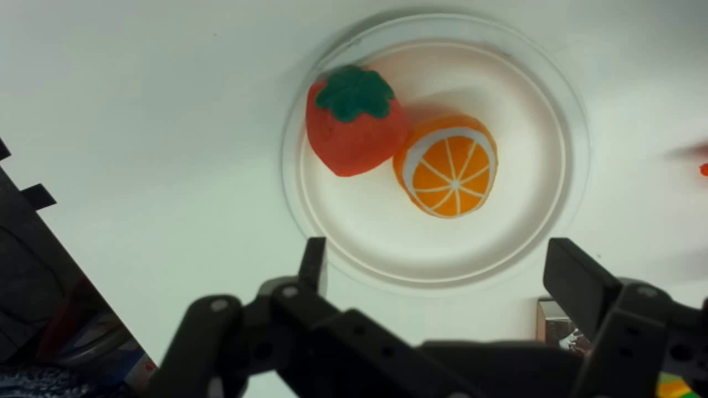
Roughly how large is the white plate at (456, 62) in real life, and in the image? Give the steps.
Real span ≈ 18.0 cm
Opposite edges: (303, 232), (560, 73)
Span in pixels = √((560 - 303)² + (232 - 73)²) = 302 px
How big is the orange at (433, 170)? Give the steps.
Real span ≈ 5.3 cm
Opposite edges: (397, 179), (496, 155)
Span in pixels = √((496 - 397)² + (179 - 155)²) = 102 px
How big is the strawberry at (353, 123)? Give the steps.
Real span ≈ 5.1 cm
Opposite edges: (329, 75), (376, 166)
Span in pixels = √((376 - 329)² + (166 - 75)²) = 102 px
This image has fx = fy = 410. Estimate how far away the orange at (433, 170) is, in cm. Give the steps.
Depth = focal length · real span / span in pixels = 410 · 5.3 / 102 = 21.3 cm
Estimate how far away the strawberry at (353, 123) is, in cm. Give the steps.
Depth = focal length · real span / span in pixels = 410 · 5.1 / 102 = 20.5 cm
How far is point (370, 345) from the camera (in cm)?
8.7
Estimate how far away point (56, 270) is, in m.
1.45
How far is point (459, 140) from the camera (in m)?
0.20
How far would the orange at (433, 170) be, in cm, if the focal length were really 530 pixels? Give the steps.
Depth = focal length · real span / span in pixels = 530 · 5.3 / 102 = 27.5 cm
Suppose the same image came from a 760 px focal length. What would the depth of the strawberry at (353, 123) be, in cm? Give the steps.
Depth = focal length · real span / span in pixels = 760 · 5.1 / 102 = 38.0 cm
